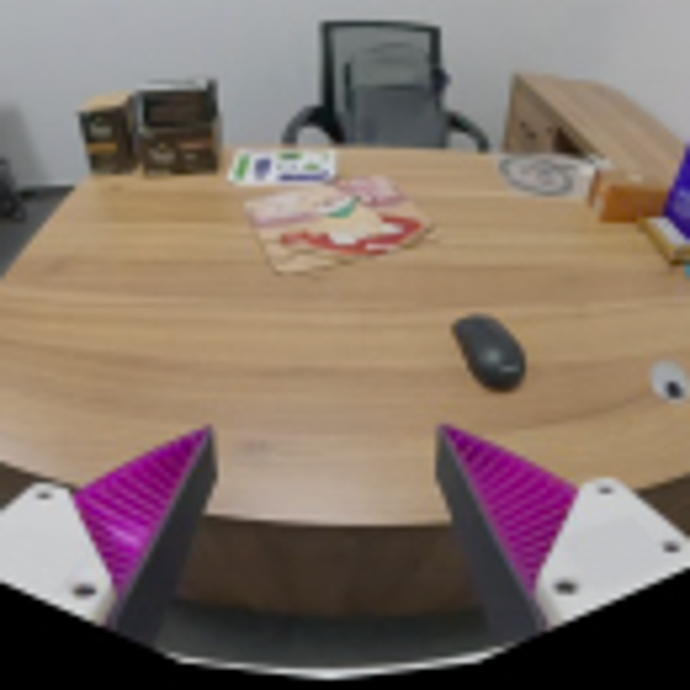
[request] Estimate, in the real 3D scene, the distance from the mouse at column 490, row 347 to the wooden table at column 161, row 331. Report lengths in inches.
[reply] My estimate is 15.0 in.
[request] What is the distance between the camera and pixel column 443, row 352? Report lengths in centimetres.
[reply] Estimated at 52.7 cm.
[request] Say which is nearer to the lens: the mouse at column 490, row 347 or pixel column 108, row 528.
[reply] Closer: pixel column 108, row 528
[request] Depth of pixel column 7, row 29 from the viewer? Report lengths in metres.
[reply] Close to 1.418 m.
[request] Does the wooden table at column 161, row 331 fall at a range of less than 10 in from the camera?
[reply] no
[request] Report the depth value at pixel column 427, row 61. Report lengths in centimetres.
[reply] About 127.1 cm.
